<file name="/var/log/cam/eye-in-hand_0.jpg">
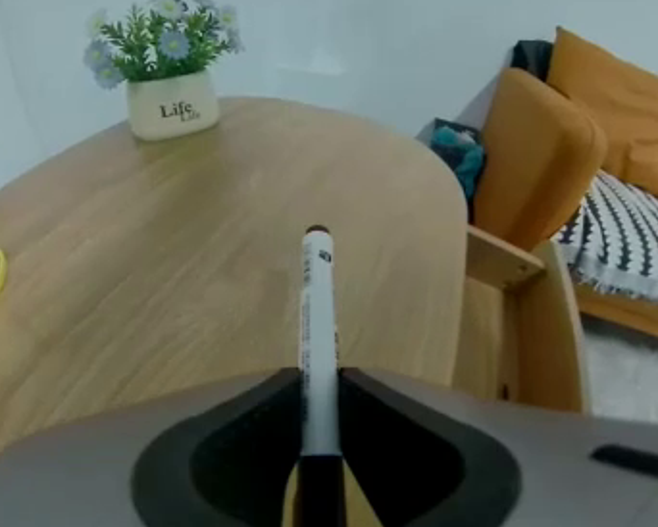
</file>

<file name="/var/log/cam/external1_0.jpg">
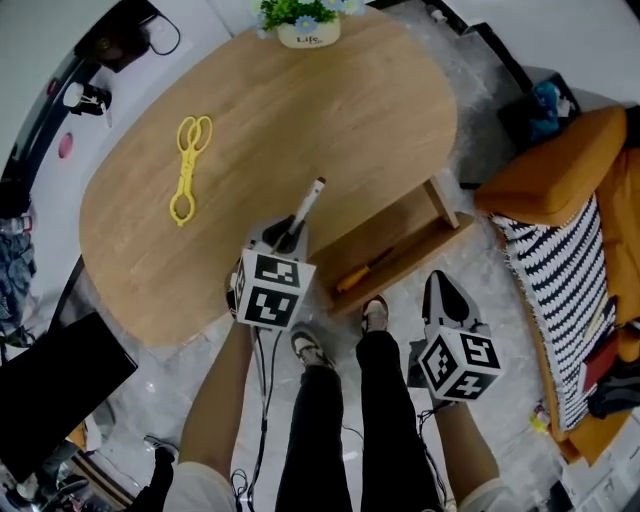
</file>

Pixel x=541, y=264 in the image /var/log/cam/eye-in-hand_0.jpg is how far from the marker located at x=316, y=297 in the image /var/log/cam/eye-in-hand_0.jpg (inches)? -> ~13 inches
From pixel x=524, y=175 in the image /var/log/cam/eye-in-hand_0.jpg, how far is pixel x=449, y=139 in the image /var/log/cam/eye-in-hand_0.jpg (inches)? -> ~17 inches
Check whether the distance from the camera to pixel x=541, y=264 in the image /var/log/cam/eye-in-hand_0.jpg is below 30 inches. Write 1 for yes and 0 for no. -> 1
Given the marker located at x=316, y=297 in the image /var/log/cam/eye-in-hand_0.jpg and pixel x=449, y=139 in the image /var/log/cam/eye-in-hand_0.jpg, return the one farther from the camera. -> pixel x=449, y=139 in the image /var/log/cam/eye-in-hand_0.jpg
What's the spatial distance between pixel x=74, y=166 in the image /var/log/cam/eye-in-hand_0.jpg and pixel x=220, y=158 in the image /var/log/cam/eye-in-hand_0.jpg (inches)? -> ~7 inches
